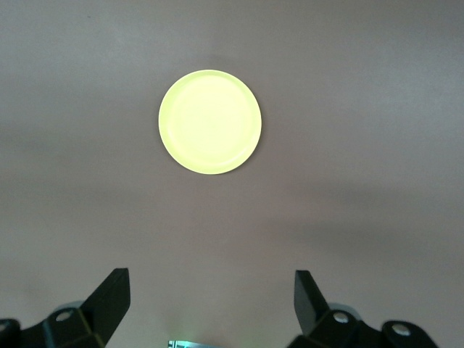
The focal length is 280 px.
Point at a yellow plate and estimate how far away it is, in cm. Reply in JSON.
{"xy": [210, 115], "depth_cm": 51.4}
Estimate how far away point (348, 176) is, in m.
0.527
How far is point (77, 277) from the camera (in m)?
0.607
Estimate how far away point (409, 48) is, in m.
0.474
